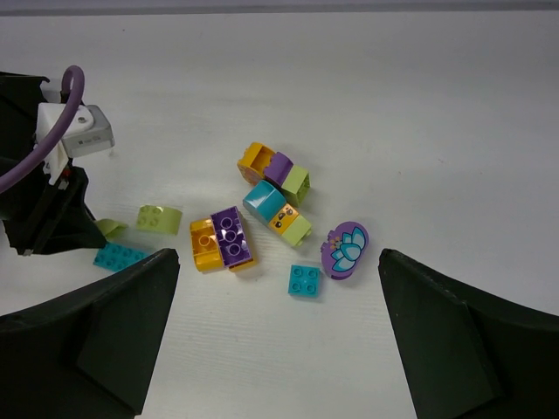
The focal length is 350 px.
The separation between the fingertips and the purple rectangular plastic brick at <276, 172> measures 23.5 centimeters.
